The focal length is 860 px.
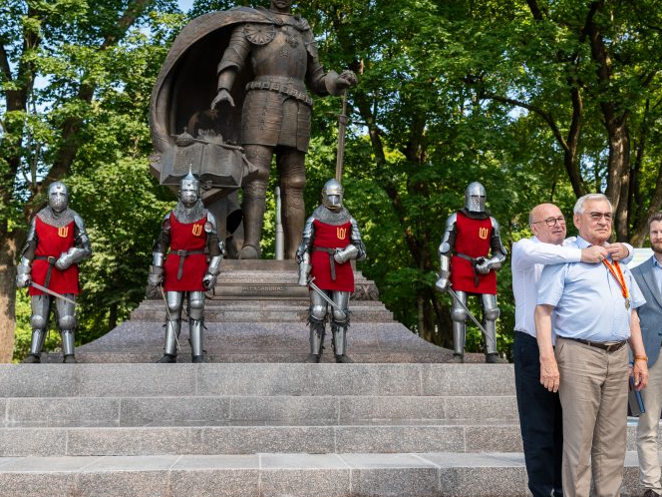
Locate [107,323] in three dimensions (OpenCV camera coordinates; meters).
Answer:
(-7.72, 2.60, 29.96)

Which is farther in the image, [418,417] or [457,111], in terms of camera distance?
[457,111]

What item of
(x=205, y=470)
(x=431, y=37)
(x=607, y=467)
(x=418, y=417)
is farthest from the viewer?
(x=431, y=37)

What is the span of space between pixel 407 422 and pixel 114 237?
17447mm

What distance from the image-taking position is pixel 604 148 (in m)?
25.9

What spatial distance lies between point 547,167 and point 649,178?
152 inches

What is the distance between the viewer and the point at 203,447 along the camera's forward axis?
287 inches

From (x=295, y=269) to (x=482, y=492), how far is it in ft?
17.6

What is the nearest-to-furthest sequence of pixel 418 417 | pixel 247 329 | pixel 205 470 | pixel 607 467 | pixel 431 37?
pixel 607 467 → pixel 205 470 → pixel 418 417 → pixel 247 329 → pixel 431 37

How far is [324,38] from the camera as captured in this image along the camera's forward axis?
2238 centimetres

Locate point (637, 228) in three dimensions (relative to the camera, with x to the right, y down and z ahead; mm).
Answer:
(7487, -499, 21005)

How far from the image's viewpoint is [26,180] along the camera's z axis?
2149 centimetres

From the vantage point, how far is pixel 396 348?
10334 millimetres

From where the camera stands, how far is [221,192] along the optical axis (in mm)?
11360

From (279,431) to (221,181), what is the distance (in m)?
4.68

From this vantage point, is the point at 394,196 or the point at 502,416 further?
the point at 394,196

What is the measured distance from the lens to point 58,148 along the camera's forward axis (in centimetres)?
2051

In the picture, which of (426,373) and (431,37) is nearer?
(426,373)

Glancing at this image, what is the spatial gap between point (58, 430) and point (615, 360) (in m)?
4.59

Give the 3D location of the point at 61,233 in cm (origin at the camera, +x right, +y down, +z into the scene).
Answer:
(-295, -17, 951)

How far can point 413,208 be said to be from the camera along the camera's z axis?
68.4 ft

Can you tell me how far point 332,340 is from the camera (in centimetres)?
966

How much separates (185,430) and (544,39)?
47.0 ft
